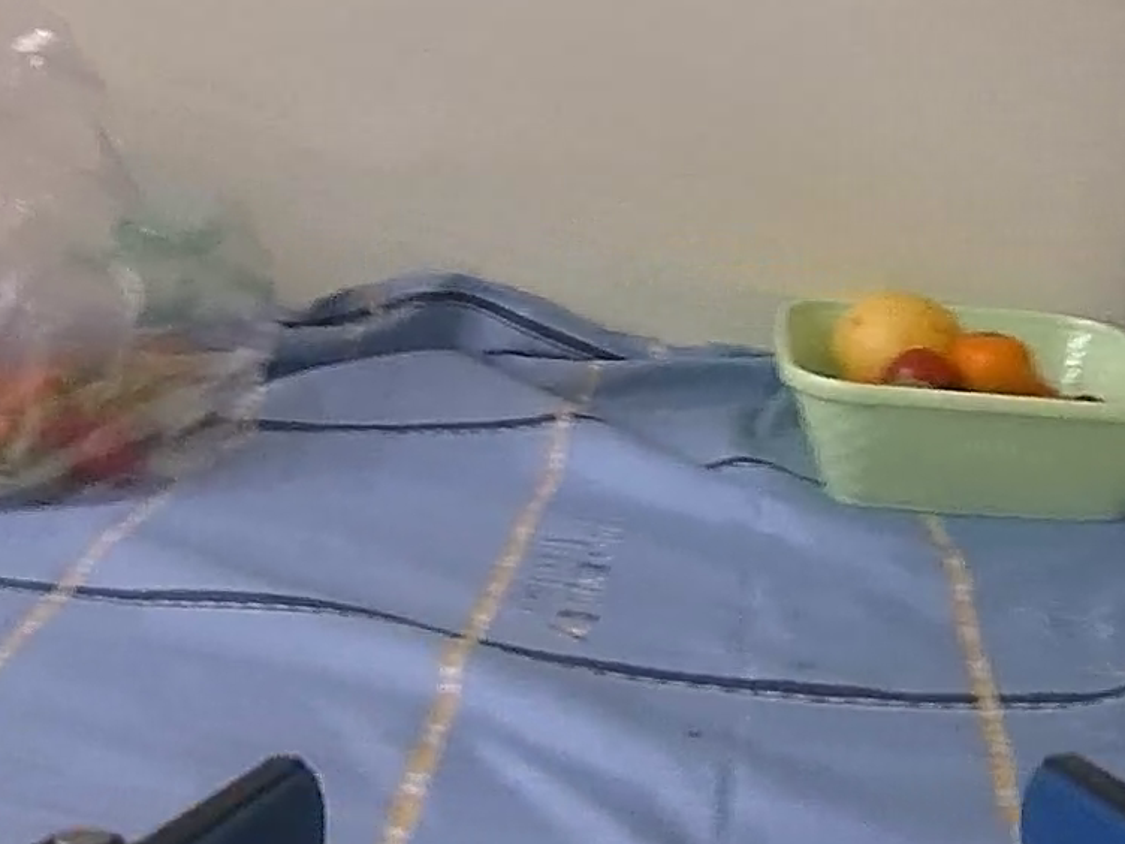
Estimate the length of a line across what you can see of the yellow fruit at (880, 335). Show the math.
Real span ≈ 5.6 cm
Edges: (832, 356), (945, 307)
Apparent span = √((945 - 832)² + (356 - 307)²) = 123 px
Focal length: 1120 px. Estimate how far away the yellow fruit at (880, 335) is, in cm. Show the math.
Depth = focal length · real span / apparent span = 1120 · 5.6 / 123 = 51.0 cm
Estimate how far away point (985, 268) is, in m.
0.545
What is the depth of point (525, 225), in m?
0.531
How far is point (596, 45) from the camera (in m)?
0.491
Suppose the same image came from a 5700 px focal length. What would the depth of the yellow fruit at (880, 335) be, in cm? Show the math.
Depth = focal length · real span / apparent span = 5700 · 5.6 / 123 = 259.5 cm
